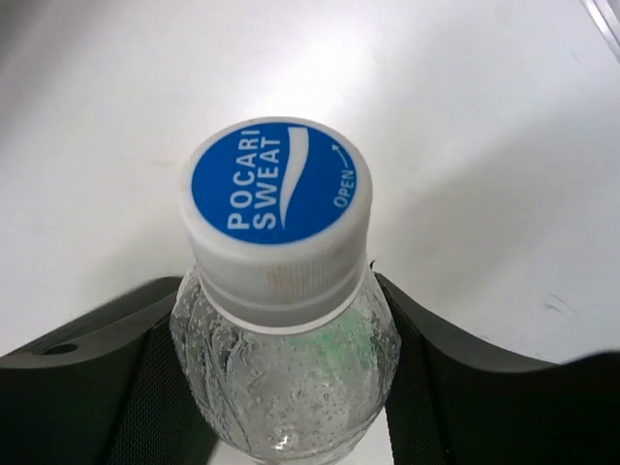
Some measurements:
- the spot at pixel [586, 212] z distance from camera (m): 0.331
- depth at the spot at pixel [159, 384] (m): 0.094
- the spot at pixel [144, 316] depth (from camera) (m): 0.101
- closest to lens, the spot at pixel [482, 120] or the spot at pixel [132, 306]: spot at pixel [482, 120]
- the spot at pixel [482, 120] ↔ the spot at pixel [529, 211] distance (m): 0.093
